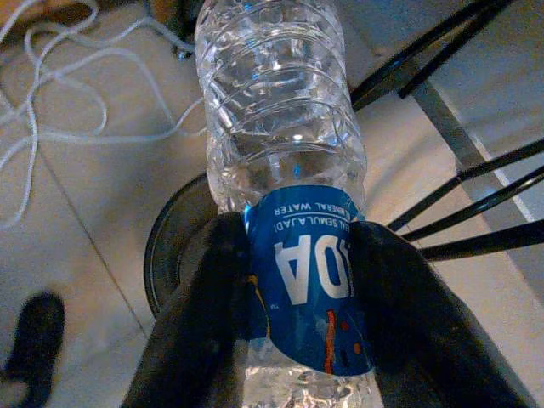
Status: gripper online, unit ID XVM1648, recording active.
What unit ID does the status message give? The unit ID is XVM1648.
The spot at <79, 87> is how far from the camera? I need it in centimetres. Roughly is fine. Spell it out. sixty-seven centimetres
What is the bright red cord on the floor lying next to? The cord is white, not red.
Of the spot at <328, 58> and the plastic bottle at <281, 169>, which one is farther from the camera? the spot at <328, 58>
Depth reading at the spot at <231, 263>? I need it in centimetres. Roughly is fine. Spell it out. seven centimetres
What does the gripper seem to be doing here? Gripping a plastic water bottle
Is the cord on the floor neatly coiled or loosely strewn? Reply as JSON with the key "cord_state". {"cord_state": "loosely strewn"}
